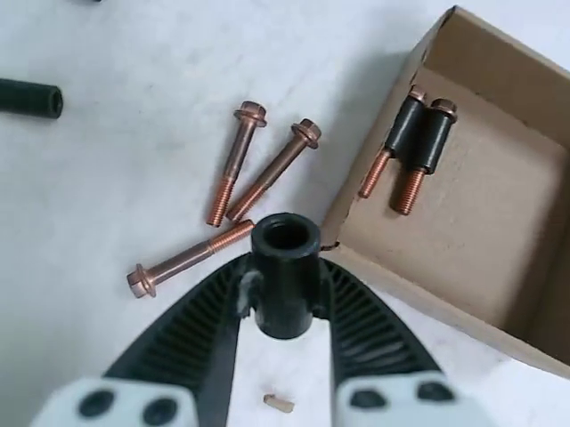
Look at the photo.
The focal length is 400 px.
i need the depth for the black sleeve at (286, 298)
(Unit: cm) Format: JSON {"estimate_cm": 11.9}
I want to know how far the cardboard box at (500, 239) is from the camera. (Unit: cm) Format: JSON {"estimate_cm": 26.6}
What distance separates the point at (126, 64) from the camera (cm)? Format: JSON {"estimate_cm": 24.5}
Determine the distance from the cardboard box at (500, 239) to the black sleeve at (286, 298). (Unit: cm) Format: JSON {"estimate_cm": 20.3}
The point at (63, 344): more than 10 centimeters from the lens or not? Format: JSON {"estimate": true}
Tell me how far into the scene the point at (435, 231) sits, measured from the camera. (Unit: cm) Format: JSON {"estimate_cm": 26.0}
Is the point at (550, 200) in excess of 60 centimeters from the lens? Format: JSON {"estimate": false}
